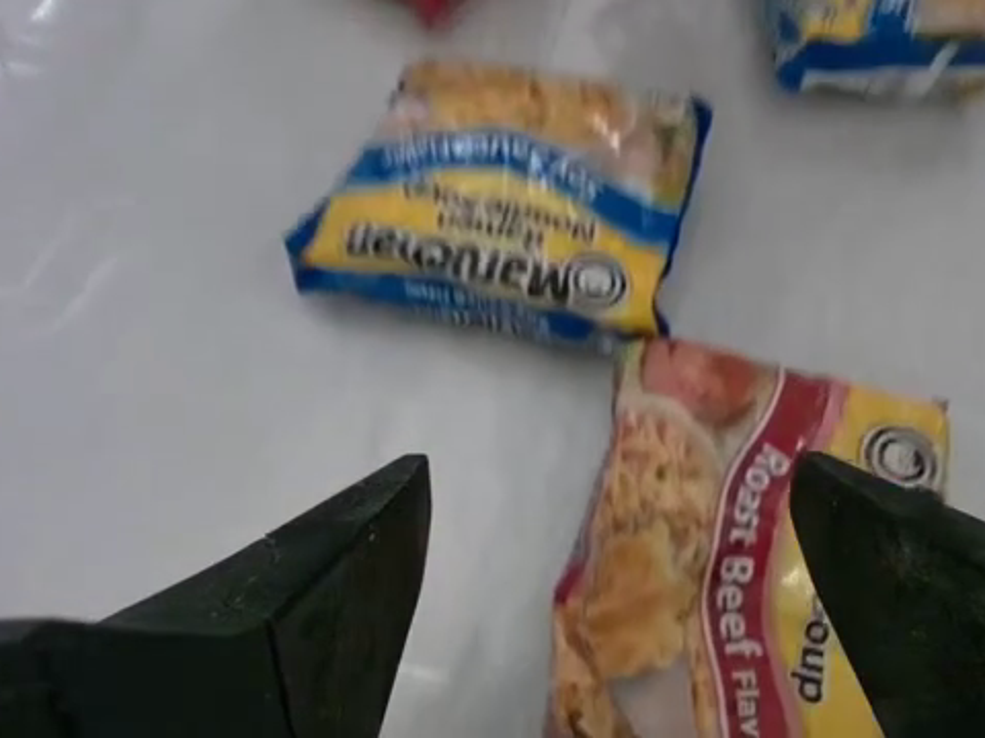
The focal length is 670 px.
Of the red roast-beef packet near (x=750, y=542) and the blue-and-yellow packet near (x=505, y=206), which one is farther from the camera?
The blue-and-yellow packet is further away.
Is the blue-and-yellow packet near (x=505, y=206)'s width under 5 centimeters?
no
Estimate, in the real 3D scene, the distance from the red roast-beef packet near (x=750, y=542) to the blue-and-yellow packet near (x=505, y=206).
133 millimeters
